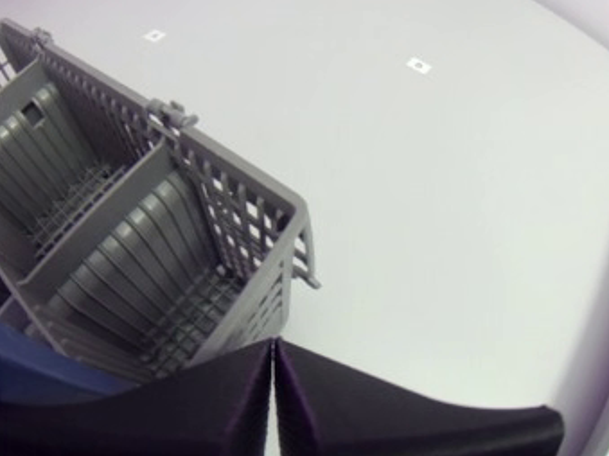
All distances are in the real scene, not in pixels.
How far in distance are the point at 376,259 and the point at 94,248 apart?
0.156 metres

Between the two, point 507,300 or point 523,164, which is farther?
point 523,164

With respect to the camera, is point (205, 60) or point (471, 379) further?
point (205, 60)

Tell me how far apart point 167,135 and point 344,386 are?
10.3cm

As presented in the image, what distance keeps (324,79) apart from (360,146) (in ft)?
0.227

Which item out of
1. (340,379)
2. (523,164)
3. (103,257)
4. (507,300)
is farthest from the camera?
(523,164)

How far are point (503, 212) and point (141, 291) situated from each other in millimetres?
226

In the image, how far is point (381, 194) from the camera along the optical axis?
25.5 centimetres

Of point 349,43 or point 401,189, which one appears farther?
point 349,43

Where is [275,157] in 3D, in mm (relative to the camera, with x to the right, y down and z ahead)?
(-19, -47, 265)

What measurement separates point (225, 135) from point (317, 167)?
0.068 metres

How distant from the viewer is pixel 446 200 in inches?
10.04

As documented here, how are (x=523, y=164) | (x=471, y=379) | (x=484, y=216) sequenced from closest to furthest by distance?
(x=471, y=379)
(x=484, y=216)
(x=523, y=164)

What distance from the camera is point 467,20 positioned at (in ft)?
1.173

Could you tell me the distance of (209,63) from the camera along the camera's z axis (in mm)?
307

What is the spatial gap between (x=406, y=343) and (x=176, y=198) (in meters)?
0.143

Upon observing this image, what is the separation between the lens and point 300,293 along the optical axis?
0.223m

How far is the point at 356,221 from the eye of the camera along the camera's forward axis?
24.5cm

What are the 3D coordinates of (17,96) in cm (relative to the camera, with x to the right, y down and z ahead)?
(-13.8, -6.6, 15.5)

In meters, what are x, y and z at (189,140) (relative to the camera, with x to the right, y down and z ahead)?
(-0.036, -0.028, 0.125)

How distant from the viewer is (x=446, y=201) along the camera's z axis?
255 millimetres

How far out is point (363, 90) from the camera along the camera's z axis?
11.70 inches

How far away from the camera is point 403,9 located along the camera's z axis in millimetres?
357
